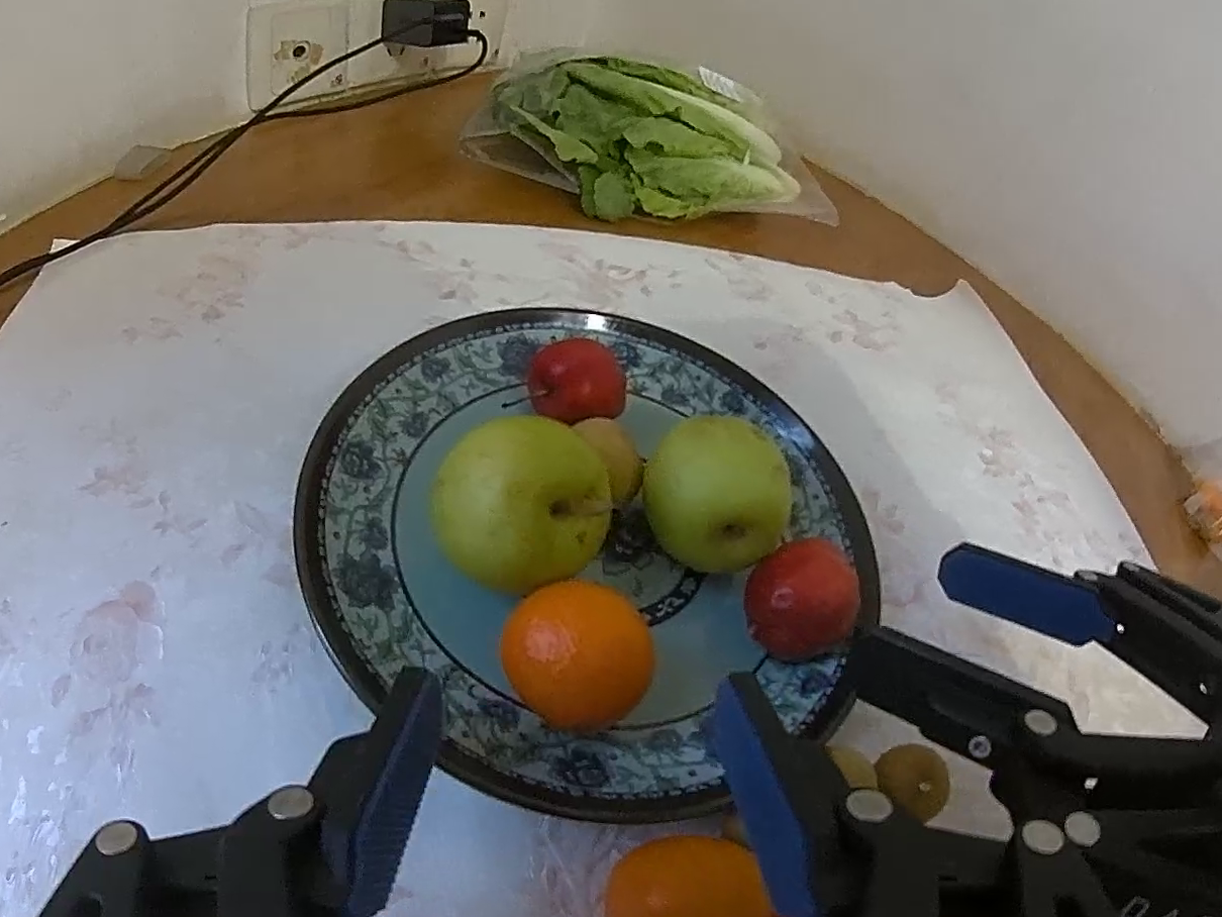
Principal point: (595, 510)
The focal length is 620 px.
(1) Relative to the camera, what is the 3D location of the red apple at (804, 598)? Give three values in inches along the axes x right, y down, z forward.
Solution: [2.4, 0.8, 6.0]
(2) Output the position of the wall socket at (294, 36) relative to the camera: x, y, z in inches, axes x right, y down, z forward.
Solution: [-8.3, -14.4, 12.6]
